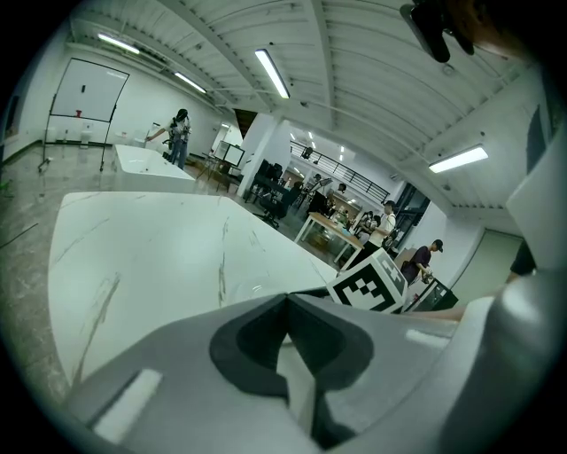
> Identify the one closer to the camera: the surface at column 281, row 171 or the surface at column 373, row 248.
surface at column 373, row 248
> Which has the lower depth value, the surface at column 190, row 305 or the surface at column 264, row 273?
surface at column 190, row 305
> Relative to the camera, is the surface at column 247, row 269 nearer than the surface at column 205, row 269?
nope
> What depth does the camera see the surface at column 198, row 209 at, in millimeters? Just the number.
434
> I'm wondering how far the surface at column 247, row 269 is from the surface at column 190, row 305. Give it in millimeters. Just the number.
160
